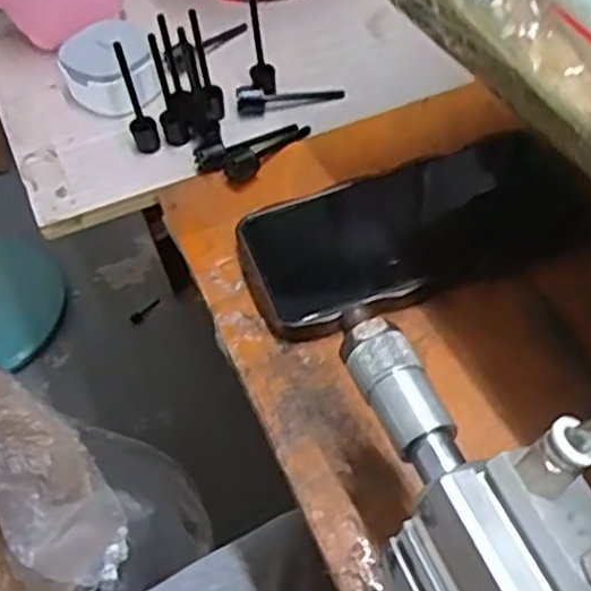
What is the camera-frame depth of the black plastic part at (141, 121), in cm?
41.1
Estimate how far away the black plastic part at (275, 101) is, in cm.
44.9
